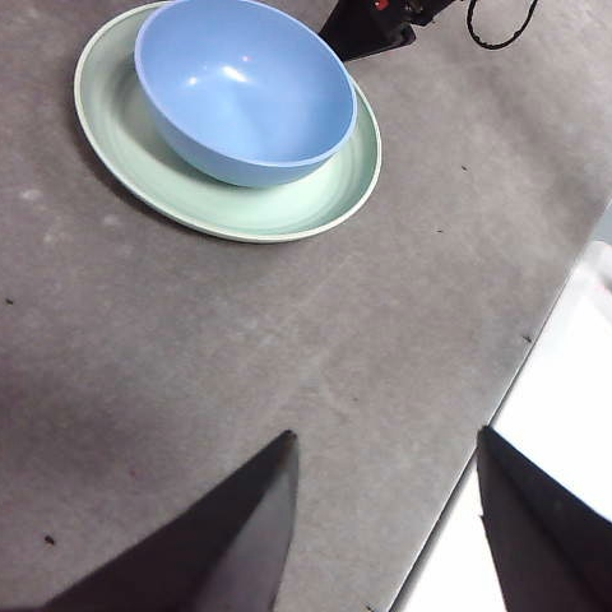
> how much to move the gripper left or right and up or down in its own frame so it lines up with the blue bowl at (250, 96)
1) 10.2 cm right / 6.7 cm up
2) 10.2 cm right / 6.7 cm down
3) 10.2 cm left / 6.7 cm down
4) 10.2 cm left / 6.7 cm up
4
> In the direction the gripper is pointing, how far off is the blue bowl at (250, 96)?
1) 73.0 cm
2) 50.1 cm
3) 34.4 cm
3
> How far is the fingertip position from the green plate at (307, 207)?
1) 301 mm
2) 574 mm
1
